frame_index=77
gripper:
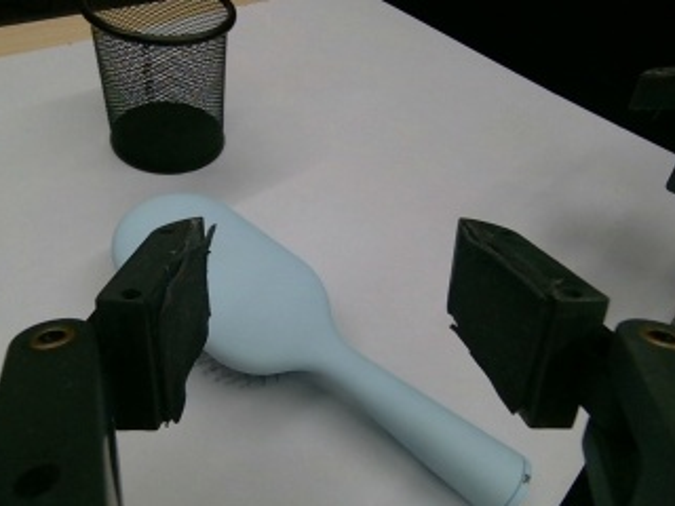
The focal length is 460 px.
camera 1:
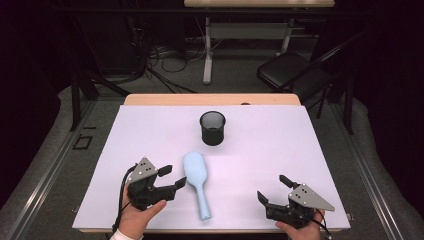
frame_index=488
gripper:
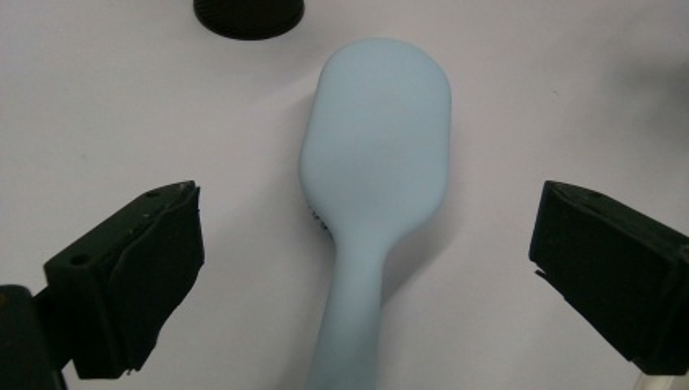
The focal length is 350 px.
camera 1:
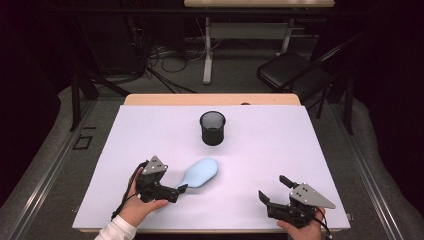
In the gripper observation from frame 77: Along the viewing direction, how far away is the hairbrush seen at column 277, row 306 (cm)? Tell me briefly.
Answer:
It's roughly 21.4cm from the lens.
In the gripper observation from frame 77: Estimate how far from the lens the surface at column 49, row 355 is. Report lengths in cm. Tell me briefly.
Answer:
About 6.5cm from the camera.
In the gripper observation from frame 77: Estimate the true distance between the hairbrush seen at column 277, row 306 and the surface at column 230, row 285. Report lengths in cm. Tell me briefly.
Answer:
That's roughly 2.4cm.
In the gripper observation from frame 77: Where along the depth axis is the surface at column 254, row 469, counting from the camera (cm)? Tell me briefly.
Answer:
It's 20.0cm away.
